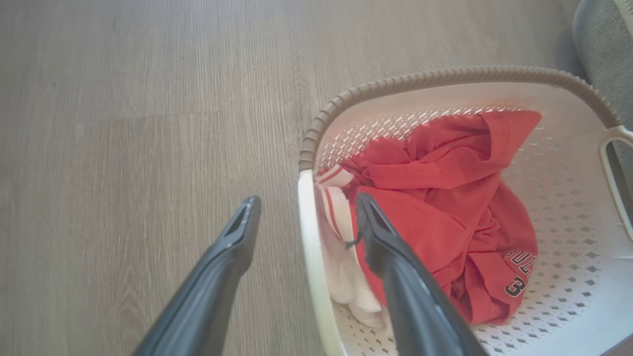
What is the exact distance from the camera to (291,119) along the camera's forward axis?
12.87 inches

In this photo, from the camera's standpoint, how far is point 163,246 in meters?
0.271

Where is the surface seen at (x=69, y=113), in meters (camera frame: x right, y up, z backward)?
(-0.315, 0.071, -0.299)

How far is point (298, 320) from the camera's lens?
0.269 metres

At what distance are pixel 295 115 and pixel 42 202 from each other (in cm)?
32.2

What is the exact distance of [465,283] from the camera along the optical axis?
0.819ft

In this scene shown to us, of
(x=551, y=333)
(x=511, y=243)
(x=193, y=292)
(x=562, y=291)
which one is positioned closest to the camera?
(x=193, y=292)

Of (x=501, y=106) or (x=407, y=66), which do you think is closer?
(x=501, y=106)

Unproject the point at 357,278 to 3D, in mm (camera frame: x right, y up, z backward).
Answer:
(36, -93, -206)

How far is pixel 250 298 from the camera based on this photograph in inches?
10.55

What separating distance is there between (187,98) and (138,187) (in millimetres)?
127

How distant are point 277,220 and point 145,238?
0.151 m

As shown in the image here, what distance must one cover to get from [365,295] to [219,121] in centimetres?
26.2

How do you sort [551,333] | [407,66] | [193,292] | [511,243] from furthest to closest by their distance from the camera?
1. [407,66]
2. [511,243]
3. [551,333]
4. [193,292]

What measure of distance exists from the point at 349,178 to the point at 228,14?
12.47 inches

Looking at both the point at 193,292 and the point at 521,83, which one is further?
the point at 521,83

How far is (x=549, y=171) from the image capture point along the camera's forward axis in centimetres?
25.7

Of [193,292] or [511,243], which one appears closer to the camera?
[193,292]

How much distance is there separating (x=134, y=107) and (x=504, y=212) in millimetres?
484

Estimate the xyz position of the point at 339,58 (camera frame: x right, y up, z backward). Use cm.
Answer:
(3.8, 16.7, -36.4)

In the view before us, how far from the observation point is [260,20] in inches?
14.34

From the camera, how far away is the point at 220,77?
13.06 inches

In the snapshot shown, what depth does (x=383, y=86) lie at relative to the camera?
0.619ft
